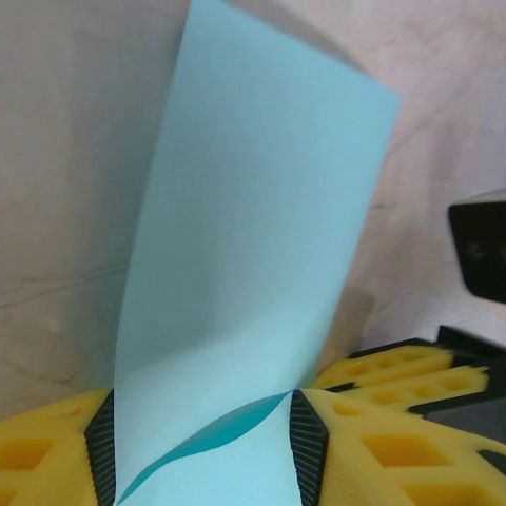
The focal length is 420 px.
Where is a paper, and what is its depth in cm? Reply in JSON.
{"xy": [275, 132], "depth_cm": 11.4}
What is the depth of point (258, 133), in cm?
11.0
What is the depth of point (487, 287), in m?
0.165
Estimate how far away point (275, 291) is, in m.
0.136
